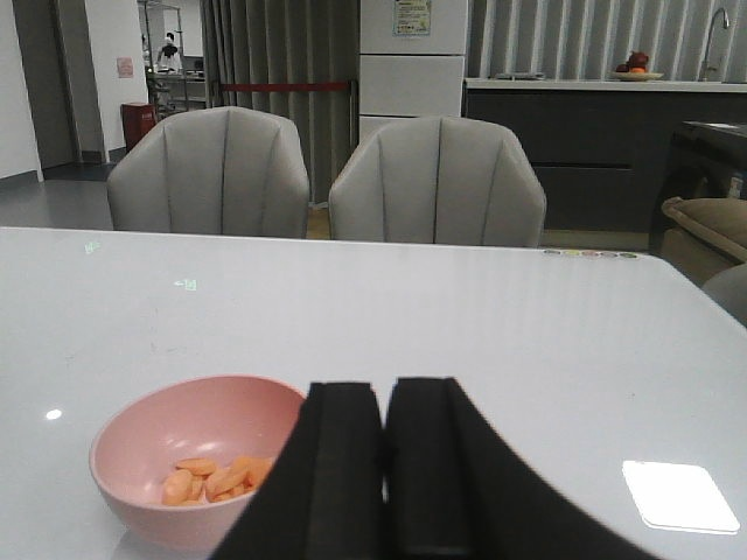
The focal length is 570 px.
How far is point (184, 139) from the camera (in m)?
1.405
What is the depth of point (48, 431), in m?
0.450
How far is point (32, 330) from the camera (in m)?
0.615
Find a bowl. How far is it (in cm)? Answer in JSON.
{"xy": [222, 419], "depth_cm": 41.4}
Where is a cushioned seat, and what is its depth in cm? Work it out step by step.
Pixel: (222, 169)
Endpoints: (116, 166), (305, 174)
Size in the image = √((305 - 116)² + (174 - 166)²) = 189 px
True size ≈ 43.9 cm
Depth = focal length × true size / size in the image = 570 × 43.9 / 189 = 132.4 cm
